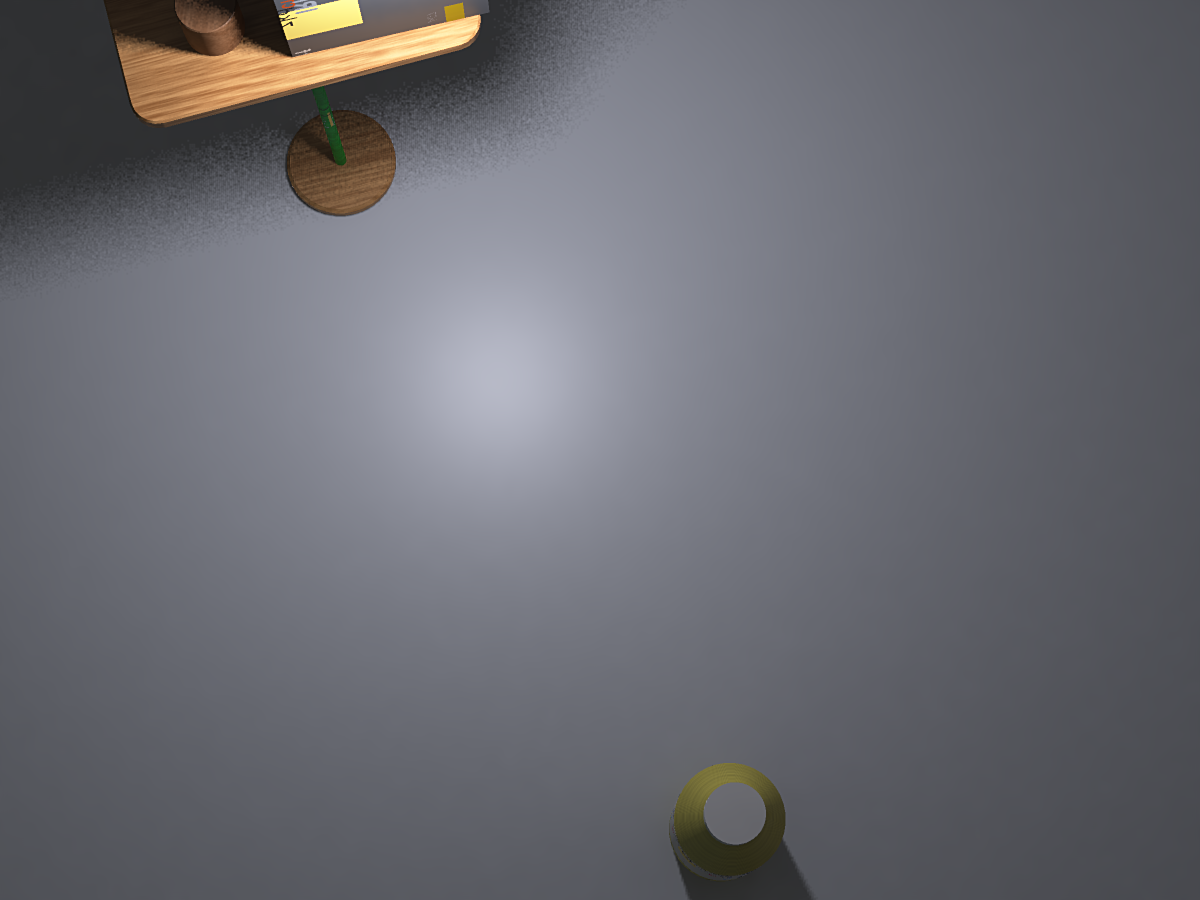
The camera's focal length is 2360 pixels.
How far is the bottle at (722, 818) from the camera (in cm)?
118.0
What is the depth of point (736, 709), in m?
1.304
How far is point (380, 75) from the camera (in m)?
1.382
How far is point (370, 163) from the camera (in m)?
1.362
